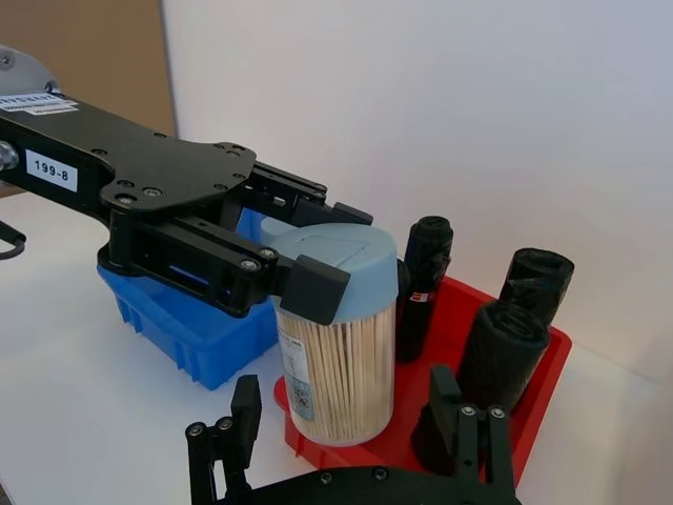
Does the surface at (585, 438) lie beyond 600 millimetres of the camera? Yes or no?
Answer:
No.
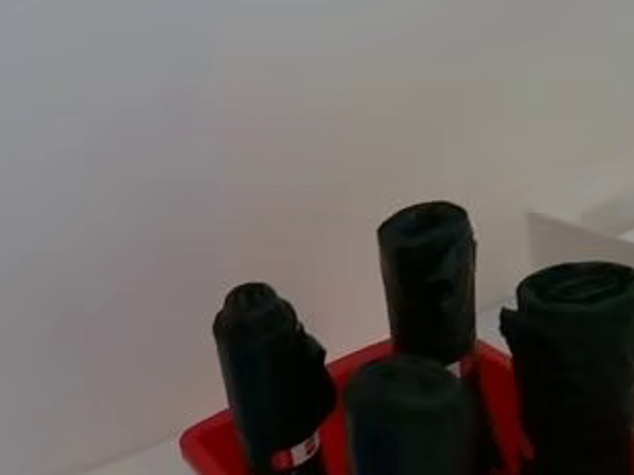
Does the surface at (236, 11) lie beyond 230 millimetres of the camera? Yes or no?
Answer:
Yes.
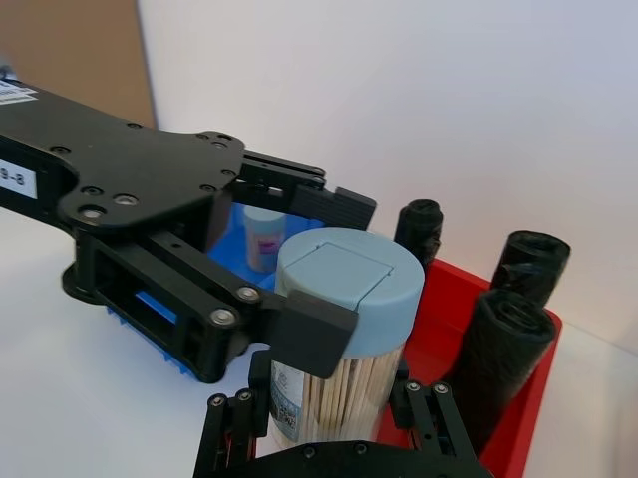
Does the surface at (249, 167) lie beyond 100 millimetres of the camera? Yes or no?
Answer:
Yes.
